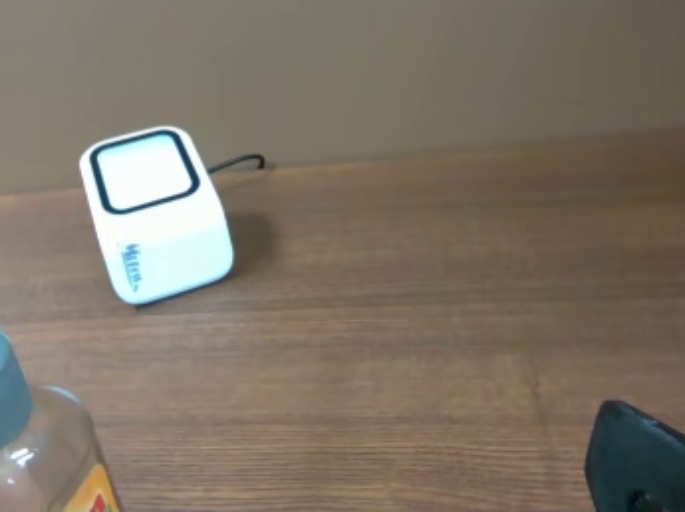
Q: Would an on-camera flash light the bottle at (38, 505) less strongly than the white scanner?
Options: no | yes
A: no
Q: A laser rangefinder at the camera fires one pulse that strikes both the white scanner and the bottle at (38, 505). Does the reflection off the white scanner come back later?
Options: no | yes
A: yes
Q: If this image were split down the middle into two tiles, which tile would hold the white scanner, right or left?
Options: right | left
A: left
